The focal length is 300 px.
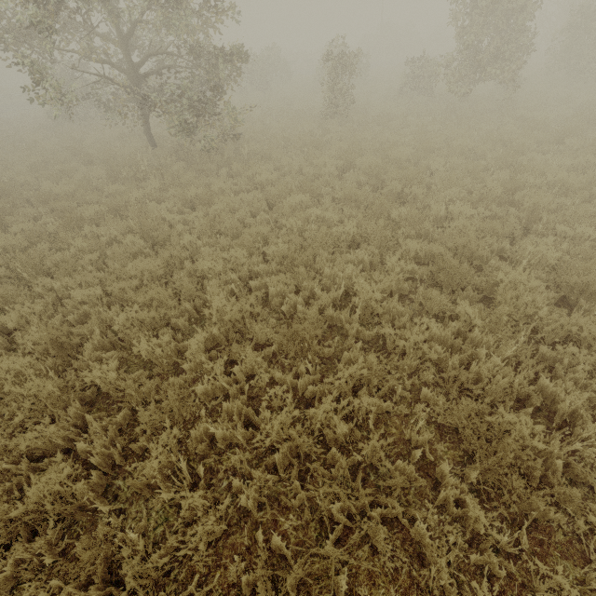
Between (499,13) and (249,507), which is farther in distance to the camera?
(499,13)

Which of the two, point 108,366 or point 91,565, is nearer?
point 91,565

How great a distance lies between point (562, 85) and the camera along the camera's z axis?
15008 mm

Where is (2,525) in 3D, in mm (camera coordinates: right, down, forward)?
(-2823, 2174, 2846)

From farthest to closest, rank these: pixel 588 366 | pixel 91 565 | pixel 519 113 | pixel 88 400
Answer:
pixel 519 113
pixel 88 400
pixel 588 366
pixel 91 565

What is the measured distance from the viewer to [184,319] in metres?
5.12

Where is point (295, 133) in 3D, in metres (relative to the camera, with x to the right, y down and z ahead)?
(-0.10, -7.17, 13.01)

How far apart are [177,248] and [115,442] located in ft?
12.5

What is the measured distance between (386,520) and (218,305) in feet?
12.0

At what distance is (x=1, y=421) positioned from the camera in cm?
404

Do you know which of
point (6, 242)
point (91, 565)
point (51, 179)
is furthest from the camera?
point (51, 179)

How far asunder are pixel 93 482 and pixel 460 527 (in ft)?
12.4

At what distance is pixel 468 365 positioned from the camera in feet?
13.5

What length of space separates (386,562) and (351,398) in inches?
58.7

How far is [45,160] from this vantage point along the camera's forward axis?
13.1m

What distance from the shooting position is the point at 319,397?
4.00 m

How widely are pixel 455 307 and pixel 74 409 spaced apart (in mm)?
5595

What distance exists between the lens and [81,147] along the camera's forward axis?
13.6m

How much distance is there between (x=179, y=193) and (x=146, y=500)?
25.4 feet

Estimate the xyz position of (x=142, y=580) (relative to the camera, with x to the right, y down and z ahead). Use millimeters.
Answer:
(-1365, 2488, 2623)

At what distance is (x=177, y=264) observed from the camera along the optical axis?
6047 mm

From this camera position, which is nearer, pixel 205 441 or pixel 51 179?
pixel 205 441

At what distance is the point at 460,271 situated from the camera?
4891 mm
